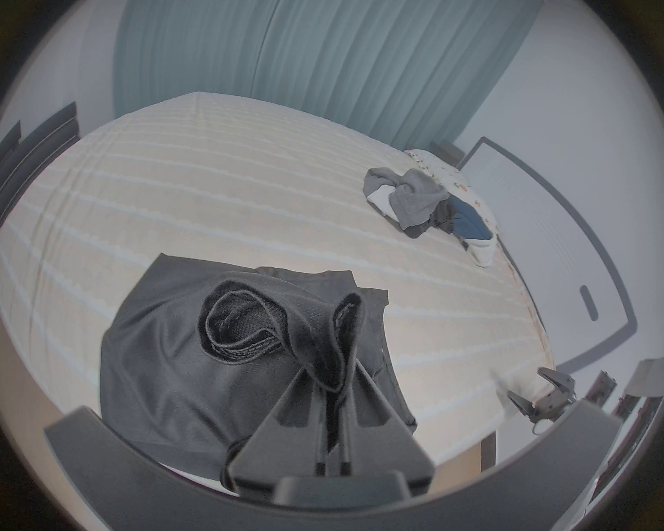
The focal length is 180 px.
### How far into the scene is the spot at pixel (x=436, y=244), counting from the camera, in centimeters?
44.3 centimeters

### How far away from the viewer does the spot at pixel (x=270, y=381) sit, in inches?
5.5 inches

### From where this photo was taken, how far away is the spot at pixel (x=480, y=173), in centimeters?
90.4 centimeters

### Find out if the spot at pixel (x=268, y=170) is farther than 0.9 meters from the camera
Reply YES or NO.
NO

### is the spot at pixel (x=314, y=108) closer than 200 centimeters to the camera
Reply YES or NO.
YES

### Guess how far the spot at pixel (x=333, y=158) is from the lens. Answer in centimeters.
52.1 centimeters

